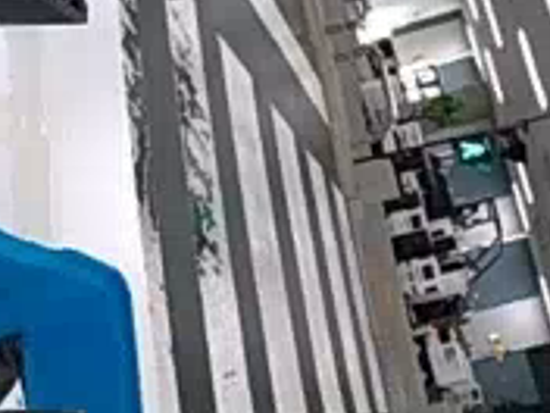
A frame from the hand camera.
<question>Next: the spot at pixel <382, 330> or the spot at pixel <17, 198>, which is closer to the camera?</question>
<answer>The spot at pixel <17, 198>.</answer>
<question>Which of the spot at pixel <145, 151> and the spot at pixel <354, 220> is at the front, depth-wise?</question>
<answer>The spot at pixel <145, 151>.</answer>
<question>Does the gap between the lens and the spot at pixel <351, 10> exceed 50 feet?</question>
<answer>No.</answer>
<question>Compute the depth of the spot at pixel <335, 320> in camera coordinates. In feet, please.</question>
<answer>17.1 feet.</answer>
<question>How far is the spot at pixel <348, 151> from me, looking through this camera in feet?</question>
<answer>23.8 feet.</answer>
